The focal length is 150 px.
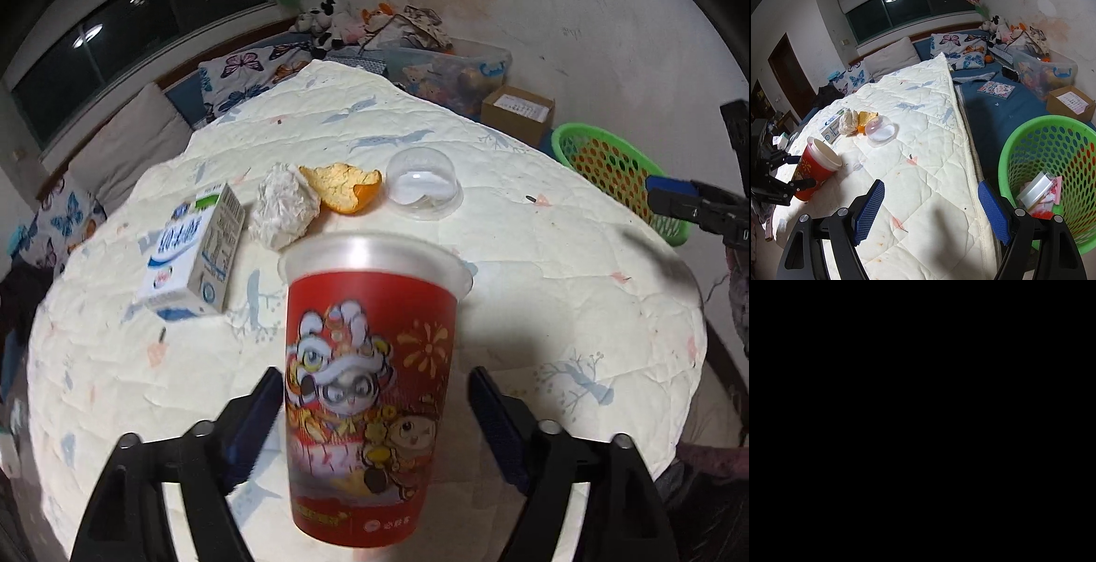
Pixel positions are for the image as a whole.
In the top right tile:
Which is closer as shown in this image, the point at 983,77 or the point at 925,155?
the point at 925,155

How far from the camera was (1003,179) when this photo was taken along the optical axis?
0.180 meters

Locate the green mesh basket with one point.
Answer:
(1057, 132)

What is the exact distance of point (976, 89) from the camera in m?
0.893

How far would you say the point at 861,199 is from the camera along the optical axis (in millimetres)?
87

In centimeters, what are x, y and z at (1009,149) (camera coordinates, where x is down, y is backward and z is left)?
(1.5, -21.1, -13.8)

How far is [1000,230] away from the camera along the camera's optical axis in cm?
6.5

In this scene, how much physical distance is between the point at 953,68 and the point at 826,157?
135.7cm

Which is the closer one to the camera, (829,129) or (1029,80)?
(829,129)

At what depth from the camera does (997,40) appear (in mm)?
1068

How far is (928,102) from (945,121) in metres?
0.091

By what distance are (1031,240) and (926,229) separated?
0.388ft

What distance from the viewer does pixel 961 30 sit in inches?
55.98

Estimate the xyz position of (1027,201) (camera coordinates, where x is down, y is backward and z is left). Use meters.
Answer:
(0.162, -0.292, -0.271)

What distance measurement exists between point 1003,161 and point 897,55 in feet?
5.135

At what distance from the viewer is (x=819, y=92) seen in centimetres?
168.7

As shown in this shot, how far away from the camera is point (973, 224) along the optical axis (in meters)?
0.128

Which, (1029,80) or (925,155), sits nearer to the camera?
(925,155)
